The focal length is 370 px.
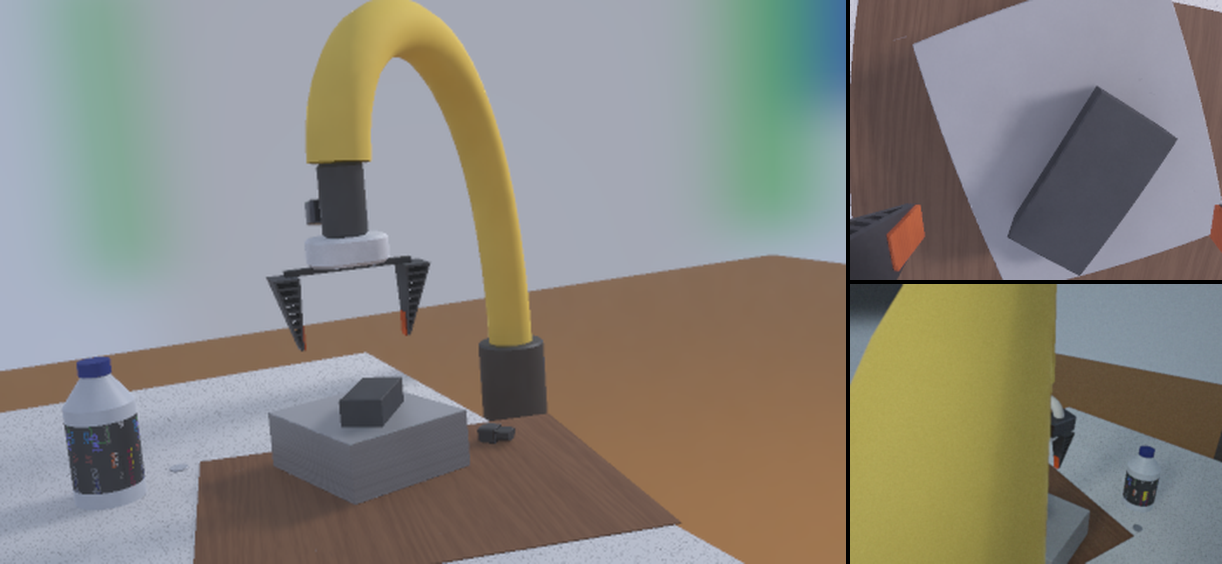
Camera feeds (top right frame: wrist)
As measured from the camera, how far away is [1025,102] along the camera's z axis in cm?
17.8

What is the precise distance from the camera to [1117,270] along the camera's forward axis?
256 mm

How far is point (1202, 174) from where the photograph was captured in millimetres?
179

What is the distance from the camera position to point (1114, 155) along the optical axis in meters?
0.154

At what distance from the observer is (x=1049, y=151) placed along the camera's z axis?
0.182m

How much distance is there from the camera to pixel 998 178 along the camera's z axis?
0.188m

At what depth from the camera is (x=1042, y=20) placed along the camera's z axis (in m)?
0.169

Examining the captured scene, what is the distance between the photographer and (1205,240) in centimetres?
24.6
